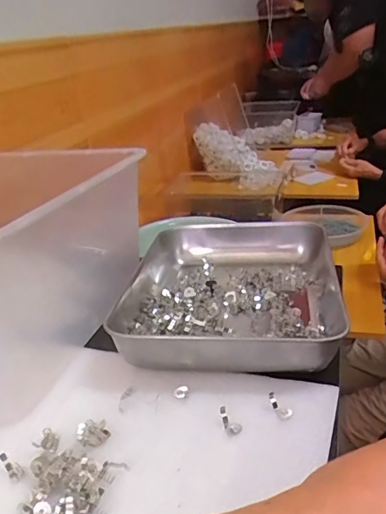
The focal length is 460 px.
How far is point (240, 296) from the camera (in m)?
0.43
